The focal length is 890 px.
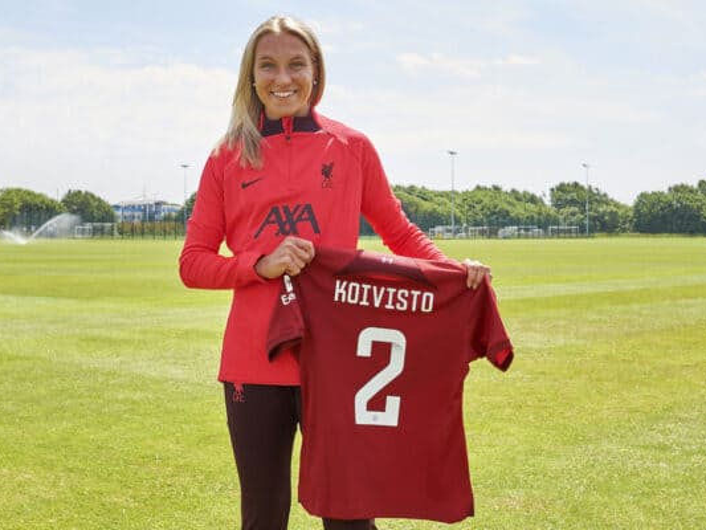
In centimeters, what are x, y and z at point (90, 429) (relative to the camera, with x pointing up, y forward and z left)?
(-130, 699, 206)

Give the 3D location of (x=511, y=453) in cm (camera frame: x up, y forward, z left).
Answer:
(-134, 631, -113)

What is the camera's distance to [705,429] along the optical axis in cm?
705

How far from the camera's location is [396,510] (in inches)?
119

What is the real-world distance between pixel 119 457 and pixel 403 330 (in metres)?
3.79

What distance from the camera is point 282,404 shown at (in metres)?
3.00

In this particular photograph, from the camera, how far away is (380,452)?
301 centimetres

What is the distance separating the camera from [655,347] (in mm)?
11521

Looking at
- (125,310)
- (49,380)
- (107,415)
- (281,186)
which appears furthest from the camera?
(125,310)

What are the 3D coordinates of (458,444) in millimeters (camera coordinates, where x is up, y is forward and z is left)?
(-625, 3102, -369)

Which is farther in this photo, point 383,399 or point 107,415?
point 107,415

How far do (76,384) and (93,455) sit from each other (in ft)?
9.05

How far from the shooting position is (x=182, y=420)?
287 inches

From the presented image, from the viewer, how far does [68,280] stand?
24662 mm

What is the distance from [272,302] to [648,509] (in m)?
3.17

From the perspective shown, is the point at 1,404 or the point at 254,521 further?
the point at 1,404

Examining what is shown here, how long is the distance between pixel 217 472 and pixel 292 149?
344cm

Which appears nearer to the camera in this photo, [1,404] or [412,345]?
[412,345]

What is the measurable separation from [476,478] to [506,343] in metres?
2.88

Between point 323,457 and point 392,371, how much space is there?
37cm

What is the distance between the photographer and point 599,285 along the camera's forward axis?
22.3m

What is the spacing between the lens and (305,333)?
9.81ft

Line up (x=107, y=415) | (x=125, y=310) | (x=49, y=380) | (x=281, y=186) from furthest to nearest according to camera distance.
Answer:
1. (x=125, y=310)
2. (x=49, y=380)
3. (x=107, y=415)
4. (x=281, y=186)
